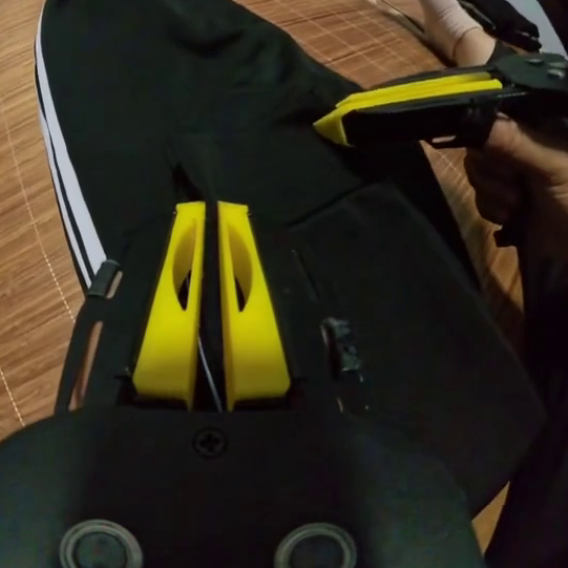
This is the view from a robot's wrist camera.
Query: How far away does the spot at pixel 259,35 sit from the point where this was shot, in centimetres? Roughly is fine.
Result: Approximately 28 centimetres.
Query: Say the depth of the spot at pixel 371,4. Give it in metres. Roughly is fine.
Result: Approximately 0.47 metres.
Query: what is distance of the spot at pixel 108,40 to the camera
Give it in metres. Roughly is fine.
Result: Approximately 0.23 metres.
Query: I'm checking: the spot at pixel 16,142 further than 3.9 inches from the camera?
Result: Yes.
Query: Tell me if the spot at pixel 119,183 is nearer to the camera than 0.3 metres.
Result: Yes.
